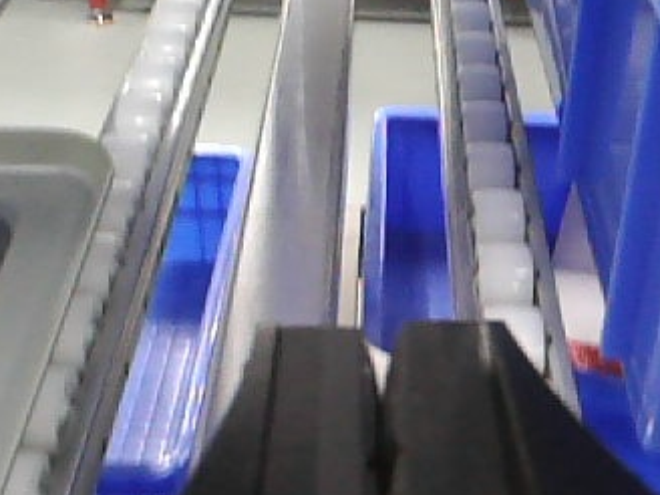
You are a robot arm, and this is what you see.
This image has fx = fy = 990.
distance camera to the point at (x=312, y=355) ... 107 mm
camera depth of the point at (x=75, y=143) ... 457 mm
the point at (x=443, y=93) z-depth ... 544 mm
